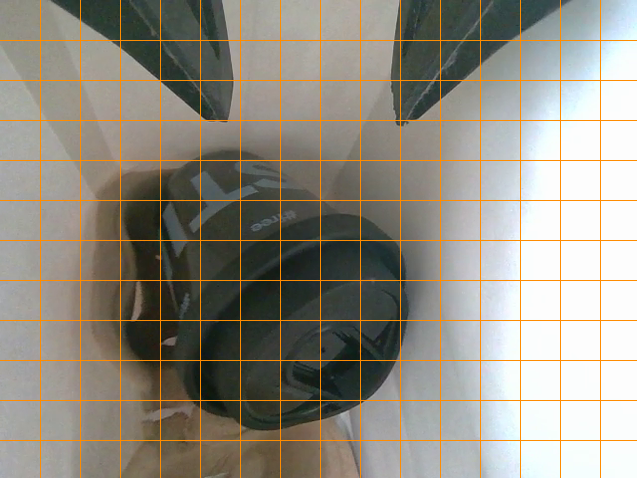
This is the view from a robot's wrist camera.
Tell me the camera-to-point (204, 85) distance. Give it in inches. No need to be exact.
3 inches.
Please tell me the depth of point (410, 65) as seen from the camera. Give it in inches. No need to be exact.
3 inches.
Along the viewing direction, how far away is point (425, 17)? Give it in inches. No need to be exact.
3 inches.
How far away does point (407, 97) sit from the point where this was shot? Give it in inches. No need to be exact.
3 inches.
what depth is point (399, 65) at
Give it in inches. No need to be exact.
4 inches.
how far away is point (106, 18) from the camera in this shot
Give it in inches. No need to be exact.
2 inches.
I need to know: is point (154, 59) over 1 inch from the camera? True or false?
True.
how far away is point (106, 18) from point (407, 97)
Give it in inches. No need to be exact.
2 inches.
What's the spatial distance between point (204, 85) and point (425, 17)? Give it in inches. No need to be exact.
2 inches.
